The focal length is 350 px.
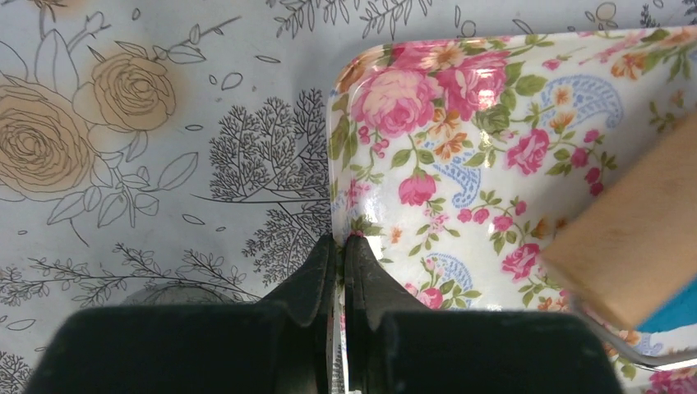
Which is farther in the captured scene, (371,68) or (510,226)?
(510,226)

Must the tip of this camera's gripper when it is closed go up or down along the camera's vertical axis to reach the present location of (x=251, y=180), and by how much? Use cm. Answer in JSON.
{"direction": "up", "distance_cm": 2.7}

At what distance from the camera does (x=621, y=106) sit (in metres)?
0.15

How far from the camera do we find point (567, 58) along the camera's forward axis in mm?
137

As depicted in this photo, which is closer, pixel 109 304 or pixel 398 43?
pixel 398 43

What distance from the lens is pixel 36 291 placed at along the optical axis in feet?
0.47

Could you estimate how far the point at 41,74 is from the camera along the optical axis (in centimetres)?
11.7

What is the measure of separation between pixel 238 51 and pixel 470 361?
12.4 cm

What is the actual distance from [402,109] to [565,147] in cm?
7.6

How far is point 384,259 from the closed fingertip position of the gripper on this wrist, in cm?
2.2

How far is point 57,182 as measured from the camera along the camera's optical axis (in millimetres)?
130

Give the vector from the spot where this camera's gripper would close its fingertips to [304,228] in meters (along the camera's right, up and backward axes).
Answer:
(-0.017, 0.007, -0.002)

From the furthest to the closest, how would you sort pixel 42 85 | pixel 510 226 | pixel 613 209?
pixel 510 226
pixel 613 209
pixel 42 85

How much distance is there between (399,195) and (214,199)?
0.249ft

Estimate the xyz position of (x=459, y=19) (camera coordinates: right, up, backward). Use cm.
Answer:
(4.0, 6.7, -12.9)

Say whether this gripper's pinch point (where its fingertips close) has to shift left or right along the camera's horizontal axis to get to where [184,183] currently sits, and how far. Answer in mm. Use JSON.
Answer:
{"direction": "left", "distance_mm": 62}

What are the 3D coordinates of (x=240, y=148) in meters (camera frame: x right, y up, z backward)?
(-0.042, 0.020, -0.135)

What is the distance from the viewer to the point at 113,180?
13.2 cm

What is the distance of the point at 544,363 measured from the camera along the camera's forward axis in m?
0.03

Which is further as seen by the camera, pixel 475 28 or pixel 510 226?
pixel 510 226

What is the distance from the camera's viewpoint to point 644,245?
127mm

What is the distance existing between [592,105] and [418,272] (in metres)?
0.10

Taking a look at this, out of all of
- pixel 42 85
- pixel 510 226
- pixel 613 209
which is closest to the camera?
pixel 42 85

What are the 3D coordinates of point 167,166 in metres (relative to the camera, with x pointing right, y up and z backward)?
(-0.069, 0.013, -0.133)

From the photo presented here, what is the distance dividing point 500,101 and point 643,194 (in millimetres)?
65

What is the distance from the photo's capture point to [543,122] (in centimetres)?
14.7
